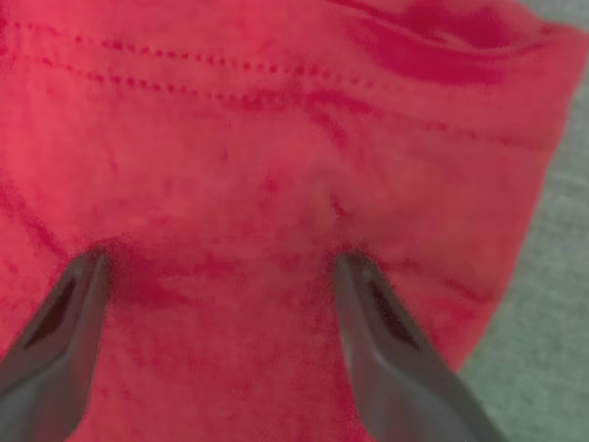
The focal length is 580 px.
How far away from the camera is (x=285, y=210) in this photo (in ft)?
0.35

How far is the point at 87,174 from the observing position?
0.11 metres

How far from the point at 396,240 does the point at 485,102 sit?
0.099 feet

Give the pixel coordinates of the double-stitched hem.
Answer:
(166,55)

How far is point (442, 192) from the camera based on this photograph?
0.11m

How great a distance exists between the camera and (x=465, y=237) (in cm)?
11.6

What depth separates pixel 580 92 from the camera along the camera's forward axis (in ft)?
0.35

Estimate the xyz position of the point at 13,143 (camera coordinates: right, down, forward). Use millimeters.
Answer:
(-59, -17, 113)

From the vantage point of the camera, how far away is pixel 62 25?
0.356 feet

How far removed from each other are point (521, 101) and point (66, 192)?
8.8cm

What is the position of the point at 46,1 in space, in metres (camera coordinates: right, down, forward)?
(-0.049, -0.044, 0.109)

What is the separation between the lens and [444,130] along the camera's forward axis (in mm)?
112

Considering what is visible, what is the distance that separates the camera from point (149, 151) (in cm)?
10.4
